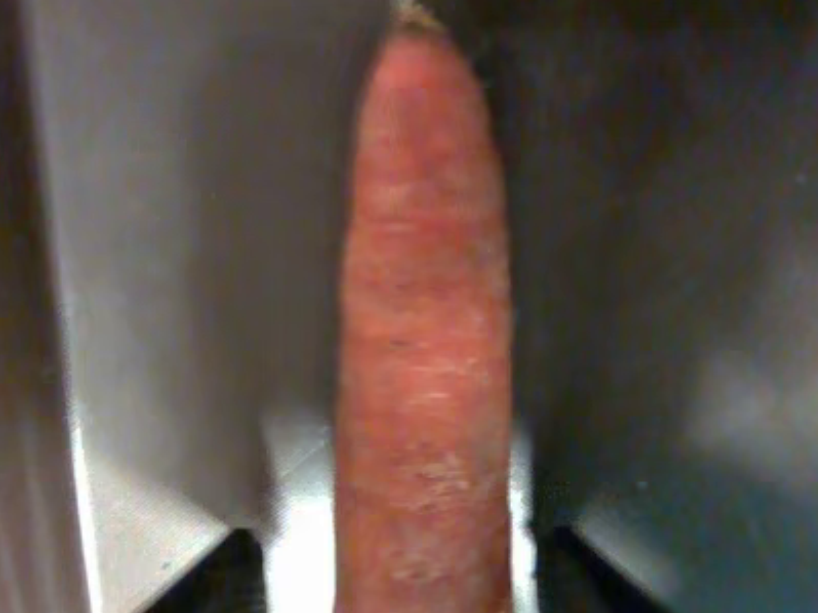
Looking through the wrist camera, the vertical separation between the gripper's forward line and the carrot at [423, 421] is 3.1 cm up.
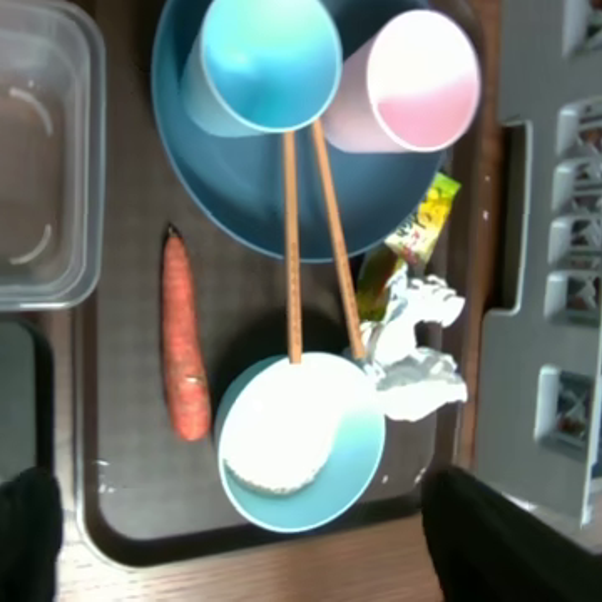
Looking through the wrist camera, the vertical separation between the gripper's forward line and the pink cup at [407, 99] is 3.7 cm up.
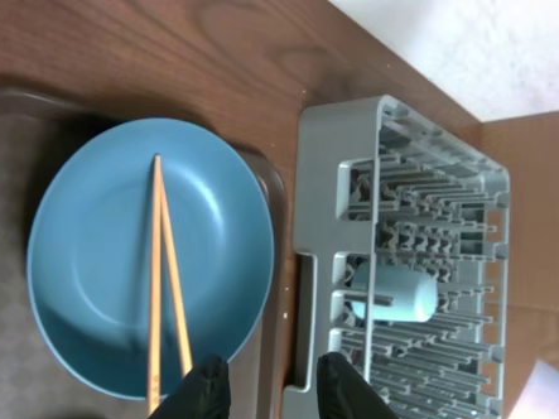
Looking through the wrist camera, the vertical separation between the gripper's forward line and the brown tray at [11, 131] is 1.2 cm up.
